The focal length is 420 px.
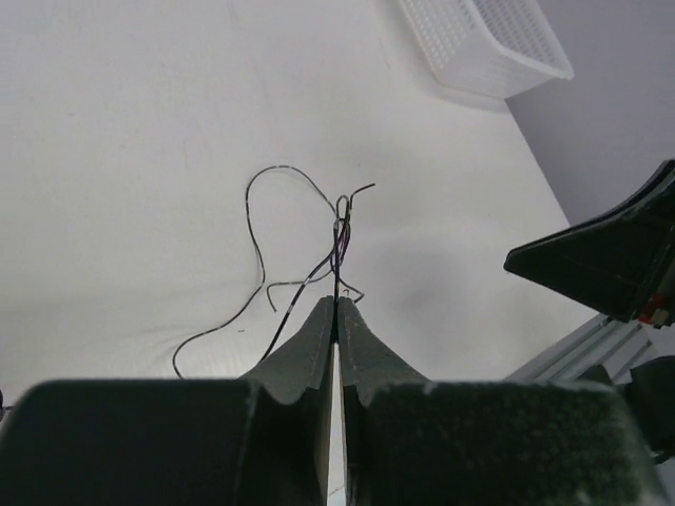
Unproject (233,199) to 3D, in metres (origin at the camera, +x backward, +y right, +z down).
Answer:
(-0.326, -0.084, -0.047)

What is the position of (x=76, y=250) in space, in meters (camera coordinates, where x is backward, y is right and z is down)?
(-0.248, -0.160, -0.006)

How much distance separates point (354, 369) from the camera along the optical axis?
0.083 metres

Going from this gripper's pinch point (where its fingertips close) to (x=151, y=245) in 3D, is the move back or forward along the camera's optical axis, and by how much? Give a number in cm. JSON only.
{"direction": "forward", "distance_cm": 12.5}

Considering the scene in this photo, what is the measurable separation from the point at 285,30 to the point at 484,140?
332 millimetres

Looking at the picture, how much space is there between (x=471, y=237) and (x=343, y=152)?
0.625 ft

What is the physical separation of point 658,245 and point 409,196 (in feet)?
0.844

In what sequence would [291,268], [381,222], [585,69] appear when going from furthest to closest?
[585,69]
[381,222]
[291,268]

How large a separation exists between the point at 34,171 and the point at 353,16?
1.474ft

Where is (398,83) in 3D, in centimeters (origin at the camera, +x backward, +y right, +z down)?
(-54.1, 7.7, -23.1)

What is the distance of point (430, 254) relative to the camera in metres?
0.440

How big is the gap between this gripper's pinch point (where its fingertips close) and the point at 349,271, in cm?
21.6

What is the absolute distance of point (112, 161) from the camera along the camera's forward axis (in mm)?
282

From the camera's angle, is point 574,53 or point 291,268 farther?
point 574,53

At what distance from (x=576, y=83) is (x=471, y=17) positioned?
0.979 feet

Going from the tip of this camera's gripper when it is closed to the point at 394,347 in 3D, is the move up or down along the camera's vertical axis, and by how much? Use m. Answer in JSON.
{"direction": "down", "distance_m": 0.059}

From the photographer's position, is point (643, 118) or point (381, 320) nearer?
point (381, 320)

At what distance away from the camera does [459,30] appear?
21.30 inches

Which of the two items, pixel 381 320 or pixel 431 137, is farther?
pixel 431 137

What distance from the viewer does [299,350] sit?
0.313 ft

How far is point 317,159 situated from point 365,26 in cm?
27.3

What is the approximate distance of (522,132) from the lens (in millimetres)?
776

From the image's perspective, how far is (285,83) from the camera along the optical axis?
1.364 feet

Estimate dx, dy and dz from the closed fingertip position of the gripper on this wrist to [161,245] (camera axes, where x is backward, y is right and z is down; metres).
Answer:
(-0.130, -0.119, -0.027)

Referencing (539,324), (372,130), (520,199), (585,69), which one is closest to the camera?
(372,130)

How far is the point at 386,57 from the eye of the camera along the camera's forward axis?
1.812 ft

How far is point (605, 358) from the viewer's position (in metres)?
0.578
